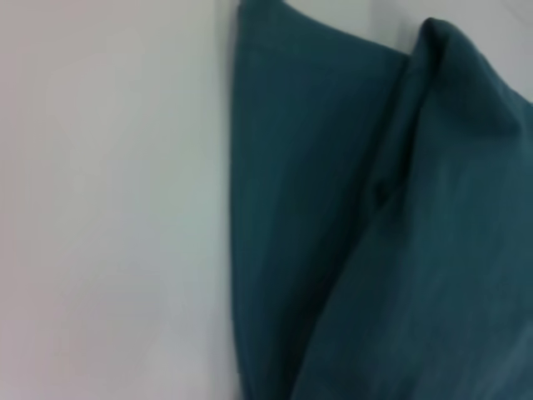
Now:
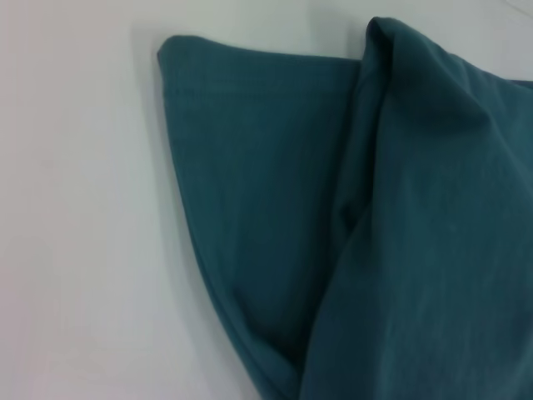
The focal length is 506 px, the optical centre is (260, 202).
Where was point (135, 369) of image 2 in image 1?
[176, 292]
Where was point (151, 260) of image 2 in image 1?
[202, 197]
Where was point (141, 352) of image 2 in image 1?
[183, 279]
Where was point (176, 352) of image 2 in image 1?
[212, 285]
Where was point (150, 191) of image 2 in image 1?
[209, 134]
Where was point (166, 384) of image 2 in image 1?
[200, 312]
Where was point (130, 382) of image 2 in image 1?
[170, 302]
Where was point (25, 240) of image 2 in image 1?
[97, 153]
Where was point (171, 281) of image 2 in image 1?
[216, 220]
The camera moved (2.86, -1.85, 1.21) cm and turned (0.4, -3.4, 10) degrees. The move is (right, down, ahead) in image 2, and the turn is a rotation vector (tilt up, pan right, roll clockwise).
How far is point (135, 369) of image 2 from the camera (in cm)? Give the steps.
Same point in image 1: (176, 292)
Lens distortion: small
Corrected for the turn = (176, 292) rotated by (-0.4, 3.4, -10) degrees = (223, 306)
Disparity in x = 223 - 135 = 88 px
Pixels from centre = 223 - 260 = -37 px
Depth = (focal length · move right - pixels from centre · move ahead) / disparity = (506 · 2.86 - (-37) · 1.21) / 88 = (1447.16 - (-44.77)) / 88 = 1491.93 / 88 = 17.0 cm
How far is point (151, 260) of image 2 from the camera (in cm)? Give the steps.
Same point in image 1: (202, 197)
Lens distortion: small
Corrected for the turn = (202, 197) rotated by (-0.4, 3.4, -10) degrees = (232, 208)
Disparity in x = 232 - 151 = 81 px
Pixels from centre = 232 - 260 = -28 px
Depth = (focal length · move right - pixels from centre · move ahead) / disparity = (506 · 2.86 - (-28) · 1.21) / 81 = (1447.16 - (-33.88)) / 81 = 1481.04 / 81 = 18.3 cm
